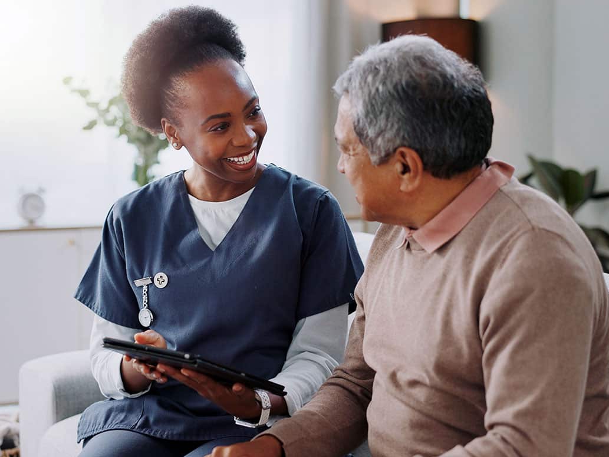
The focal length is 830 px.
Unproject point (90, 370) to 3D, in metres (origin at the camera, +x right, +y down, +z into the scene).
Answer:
(-0.56, 0.37, 2.16)

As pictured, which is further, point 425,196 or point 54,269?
point 54,269

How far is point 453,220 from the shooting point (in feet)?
3.89

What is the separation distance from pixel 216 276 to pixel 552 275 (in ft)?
2.53

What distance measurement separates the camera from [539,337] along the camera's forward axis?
102 centimetres

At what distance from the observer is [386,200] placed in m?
1.23

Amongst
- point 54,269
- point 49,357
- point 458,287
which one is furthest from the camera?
point 54,269

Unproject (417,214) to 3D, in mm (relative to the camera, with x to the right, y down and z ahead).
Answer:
(168, -21, 1239)

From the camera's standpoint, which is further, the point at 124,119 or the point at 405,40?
the point at 124,119

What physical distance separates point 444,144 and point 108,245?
88 centimetres

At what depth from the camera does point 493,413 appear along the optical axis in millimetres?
1064

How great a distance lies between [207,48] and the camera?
172 centimetres

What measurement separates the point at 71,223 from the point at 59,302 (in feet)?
1.36

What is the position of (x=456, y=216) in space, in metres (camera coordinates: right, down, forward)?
(0.22, -0.02, 1.18)

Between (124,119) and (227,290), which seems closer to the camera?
(227,290)

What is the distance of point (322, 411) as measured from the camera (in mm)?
1413

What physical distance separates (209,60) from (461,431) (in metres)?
0.90

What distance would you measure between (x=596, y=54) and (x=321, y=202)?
8.99 ft

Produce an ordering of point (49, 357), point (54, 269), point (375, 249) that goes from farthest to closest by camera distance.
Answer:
point (54, 269) → point (49, 357) → point (375, 249)

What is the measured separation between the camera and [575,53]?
4093 mm

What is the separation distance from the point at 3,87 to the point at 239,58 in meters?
2.34

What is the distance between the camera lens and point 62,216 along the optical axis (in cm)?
392

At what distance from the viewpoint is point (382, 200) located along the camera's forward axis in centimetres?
124
